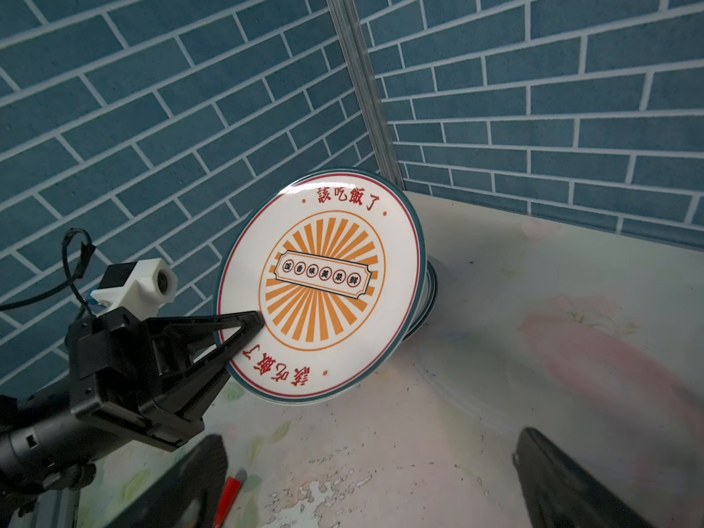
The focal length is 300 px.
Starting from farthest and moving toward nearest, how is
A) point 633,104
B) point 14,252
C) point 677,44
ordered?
point 14,252, point 633,104, point 677,44

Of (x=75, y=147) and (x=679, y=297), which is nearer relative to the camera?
(x=679, y=297)

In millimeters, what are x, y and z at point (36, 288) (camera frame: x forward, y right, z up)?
(426, -428, -32)

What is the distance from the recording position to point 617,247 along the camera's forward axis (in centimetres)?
36.0

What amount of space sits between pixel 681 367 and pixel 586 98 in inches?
11.37

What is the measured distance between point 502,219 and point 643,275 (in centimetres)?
19.6

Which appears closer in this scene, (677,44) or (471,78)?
(677,44)

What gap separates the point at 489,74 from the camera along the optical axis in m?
0.421

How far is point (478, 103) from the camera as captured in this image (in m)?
0.458

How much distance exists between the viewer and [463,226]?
0.506 m

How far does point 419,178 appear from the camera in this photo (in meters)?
0.663

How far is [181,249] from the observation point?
51.3cm

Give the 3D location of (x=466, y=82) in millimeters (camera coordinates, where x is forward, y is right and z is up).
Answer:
(453, 176, 258)

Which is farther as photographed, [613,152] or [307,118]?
[307,118]

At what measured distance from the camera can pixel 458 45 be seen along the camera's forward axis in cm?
43.4

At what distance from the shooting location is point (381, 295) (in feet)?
0.701

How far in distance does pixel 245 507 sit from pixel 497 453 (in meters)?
0.259

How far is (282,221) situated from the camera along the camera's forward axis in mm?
276

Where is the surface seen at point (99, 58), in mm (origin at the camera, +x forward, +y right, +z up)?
(404, -318, 242)

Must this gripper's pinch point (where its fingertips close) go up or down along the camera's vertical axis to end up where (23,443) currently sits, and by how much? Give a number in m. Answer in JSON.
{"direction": "down", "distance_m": 0.043}

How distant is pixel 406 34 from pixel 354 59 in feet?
0.395

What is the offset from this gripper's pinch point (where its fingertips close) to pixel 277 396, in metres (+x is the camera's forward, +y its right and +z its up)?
(0.110, -0.054, -0.031)

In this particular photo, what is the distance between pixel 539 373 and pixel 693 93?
296 mm

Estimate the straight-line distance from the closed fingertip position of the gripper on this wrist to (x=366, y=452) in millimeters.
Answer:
243

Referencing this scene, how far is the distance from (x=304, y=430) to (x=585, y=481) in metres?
0.327

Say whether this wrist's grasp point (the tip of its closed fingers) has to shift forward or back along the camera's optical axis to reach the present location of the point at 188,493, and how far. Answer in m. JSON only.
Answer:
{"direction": "back", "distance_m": 0.018}

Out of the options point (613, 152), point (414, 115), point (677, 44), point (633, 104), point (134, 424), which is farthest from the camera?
point (414, 115)
